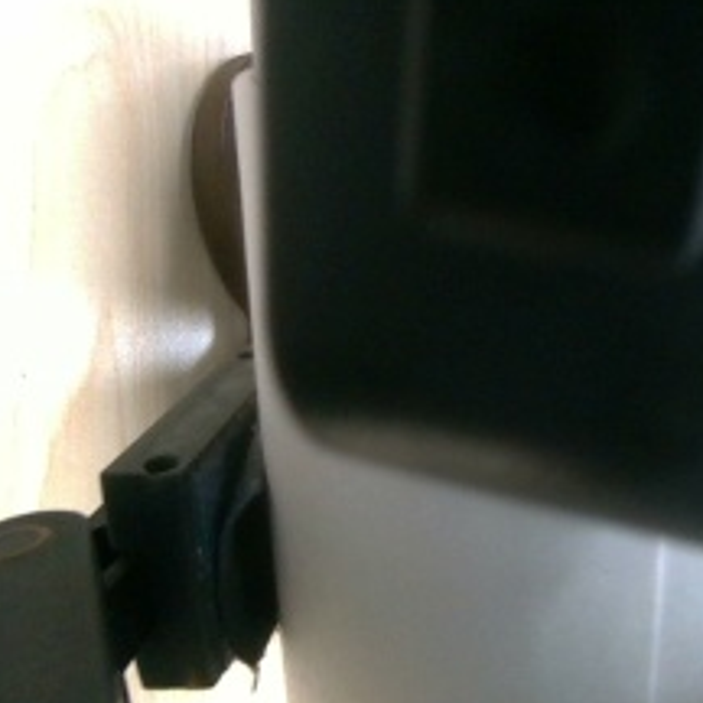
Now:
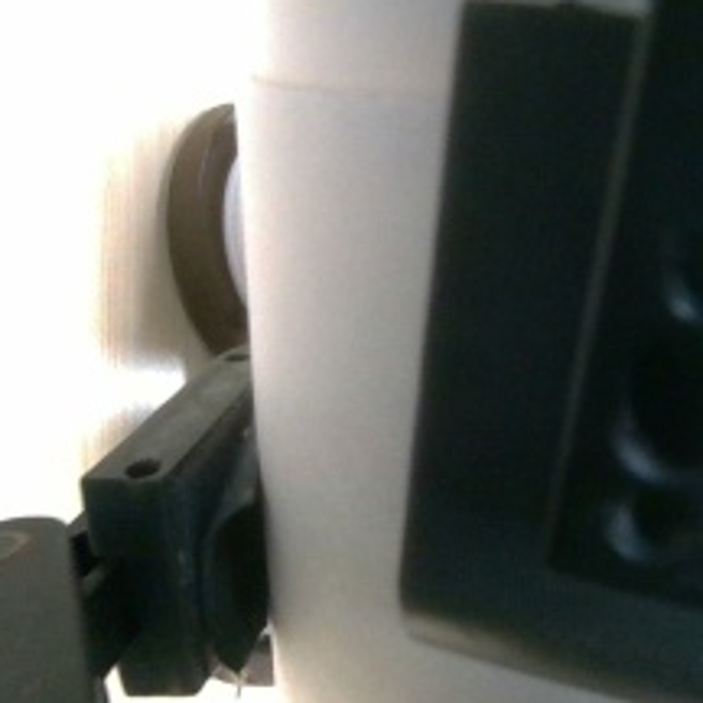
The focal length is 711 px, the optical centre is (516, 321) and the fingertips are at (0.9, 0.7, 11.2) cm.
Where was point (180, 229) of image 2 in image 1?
[205, 171]
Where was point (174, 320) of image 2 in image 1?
[199, 270]
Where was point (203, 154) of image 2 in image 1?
[225, 98]
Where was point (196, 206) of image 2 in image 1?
[220, 153]
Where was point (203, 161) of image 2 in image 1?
[226, 108]
